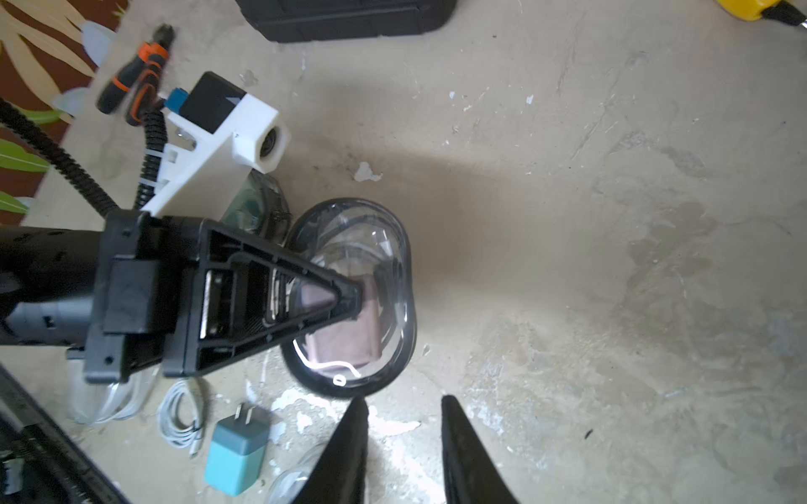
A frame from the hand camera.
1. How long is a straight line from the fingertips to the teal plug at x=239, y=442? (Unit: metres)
about 0.223 m
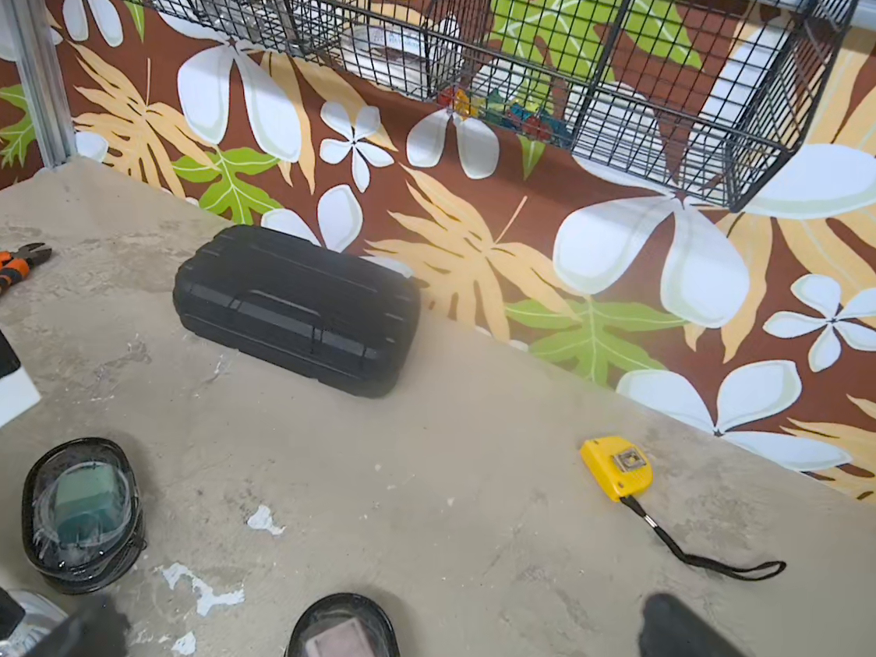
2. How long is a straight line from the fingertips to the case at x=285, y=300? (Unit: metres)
about 0.445 m
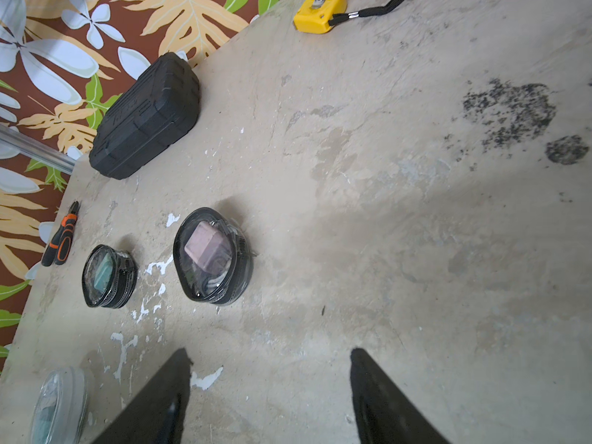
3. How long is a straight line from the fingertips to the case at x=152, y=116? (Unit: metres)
about 0.407 m
